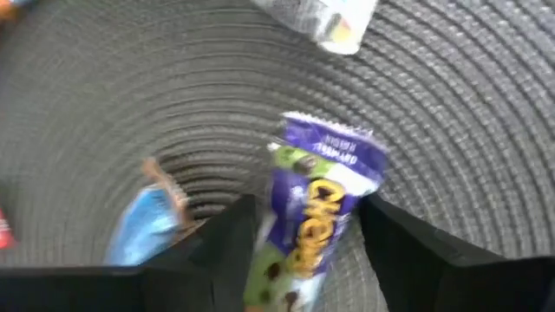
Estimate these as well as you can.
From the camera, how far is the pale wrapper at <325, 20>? 9.5 centimeters
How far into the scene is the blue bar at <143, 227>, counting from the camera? 11.0 centimeters
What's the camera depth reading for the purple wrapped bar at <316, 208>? 9.3 centimeters
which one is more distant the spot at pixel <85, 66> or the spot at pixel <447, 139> The spot at pixel <85, 66>
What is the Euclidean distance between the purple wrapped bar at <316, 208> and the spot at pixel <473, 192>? 5.7 centimeters
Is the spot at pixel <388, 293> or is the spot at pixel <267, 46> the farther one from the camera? The spot at pixel <267, 46>
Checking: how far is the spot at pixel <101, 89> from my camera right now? 12.0 centimeters
